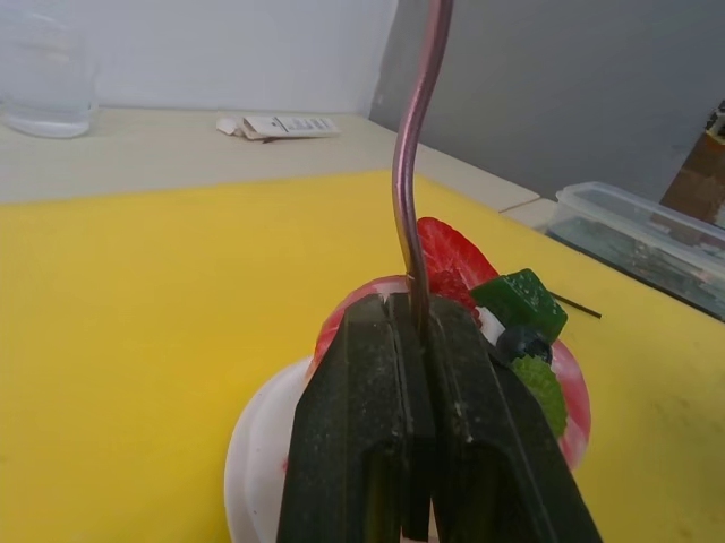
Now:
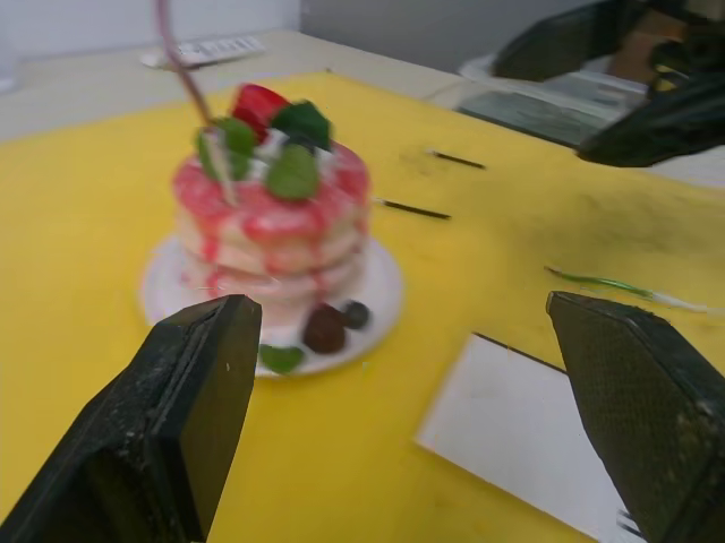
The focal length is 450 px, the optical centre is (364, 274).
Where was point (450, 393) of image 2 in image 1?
out of view
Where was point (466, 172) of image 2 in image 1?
[580, 319]
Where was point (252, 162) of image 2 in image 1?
hidden
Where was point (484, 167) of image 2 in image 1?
[600, 317]
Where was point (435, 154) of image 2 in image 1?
hidden
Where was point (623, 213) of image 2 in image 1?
out of view
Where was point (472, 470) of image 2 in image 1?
out of view
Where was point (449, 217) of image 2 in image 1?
hidden
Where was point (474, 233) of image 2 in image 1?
[616, 416]
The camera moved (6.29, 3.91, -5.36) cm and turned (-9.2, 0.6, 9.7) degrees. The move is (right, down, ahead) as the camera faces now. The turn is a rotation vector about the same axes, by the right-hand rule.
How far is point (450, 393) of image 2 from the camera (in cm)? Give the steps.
In image 1: out of view, so can't triangulate
Estimated depth ~ 18.2 cm
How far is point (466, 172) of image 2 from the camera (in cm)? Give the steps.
In image 1: (580, 319)
Lens distortion: small
Without the rotation = (580, 319) rotated by (9.2, -0.6, -9.7) degrees = (573, 210)
Parallax in x = 573 - 466 = 107 px
Pixels from centre = 573 - 364 = 209 px
Depth = (focal length * move right - pixels from centre * move ahead) / parallax = (450 * 6.29 - 209 * (-5.36)) / 107 = (2830.5 - (-1120.24)) / 107 = 3950.74 / 107 = 36.9 cm
